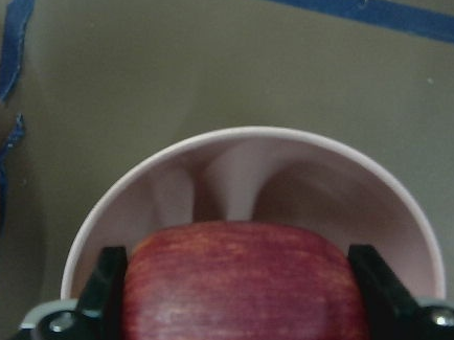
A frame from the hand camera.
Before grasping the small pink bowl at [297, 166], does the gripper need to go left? No
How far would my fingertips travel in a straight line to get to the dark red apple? 4.1 cm
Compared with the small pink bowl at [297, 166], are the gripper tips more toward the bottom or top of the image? Bottom
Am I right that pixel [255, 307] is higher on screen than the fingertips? No
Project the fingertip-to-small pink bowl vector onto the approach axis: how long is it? 3.4 cm
